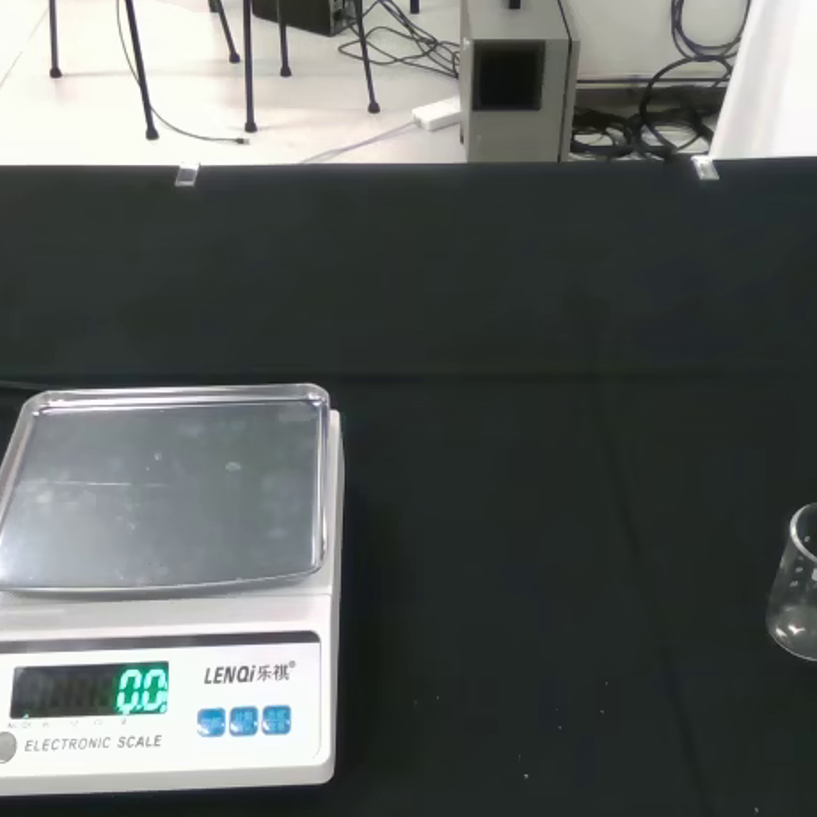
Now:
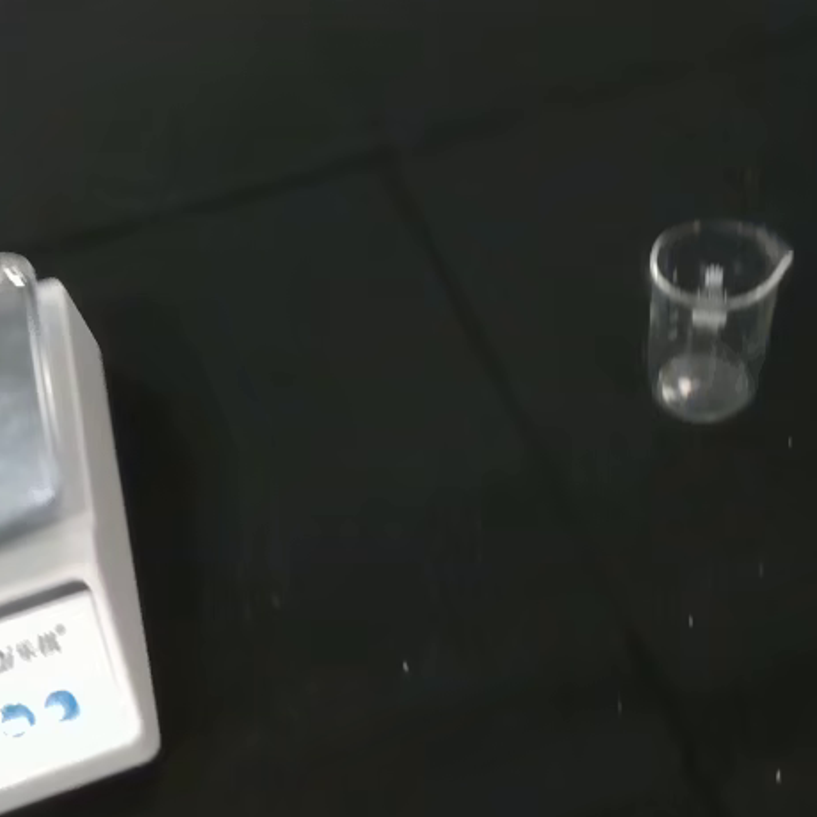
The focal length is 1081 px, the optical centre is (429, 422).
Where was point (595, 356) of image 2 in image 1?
[728, 584]
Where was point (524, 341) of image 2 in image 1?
[673, 556]
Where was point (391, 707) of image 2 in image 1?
[511, 802]
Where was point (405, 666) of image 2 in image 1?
[528, 775]
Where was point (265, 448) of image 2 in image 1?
[453, 578]
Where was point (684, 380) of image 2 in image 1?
[794, 624]
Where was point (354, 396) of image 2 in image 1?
[529, 559]
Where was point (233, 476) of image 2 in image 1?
[424, 593]
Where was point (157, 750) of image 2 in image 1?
[331, 776]
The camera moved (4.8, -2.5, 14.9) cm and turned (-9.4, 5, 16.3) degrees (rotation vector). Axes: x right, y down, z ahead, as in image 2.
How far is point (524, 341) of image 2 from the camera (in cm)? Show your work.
Match in image 1: (673, 556)
Lens distortion: small
Corrected for the turn = (673, 556) rotated by (9.4, -5, -16.3) degrees = (578, 320)
Parallax in x = 578 − 524 = 54 px
Pixels from centre = 578 − 429 = 149 px
Depth = (focal length × move right − pixels from centre × move ahead) / parallax = (1081 × 4.8 − 149 × 14.9) / 54 = (5188.8 − 2220.1) / 54 = 2968.7 / 54 = 55.0 cm
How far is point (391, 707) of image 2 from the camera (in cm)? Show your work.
Match in image 1: (511, 802)
Lens distortion: small
Corrected for the turn = (511, 802) rotated by (9.4, -5, -16.3) degrees = (490, 589)
Parallax in y = 589 − 707 = -118 px
Pixels from centre = 589 − 422 = 167 px
Depth = (focal length × move down − pixels from centre × move ahead) / parallax = (1081 × (-2.5) − 167 × 14.9) / (-118) = (-2702.5 − 2488.3) / (-118) = -5190.8 / (-118) = 44.0 cm
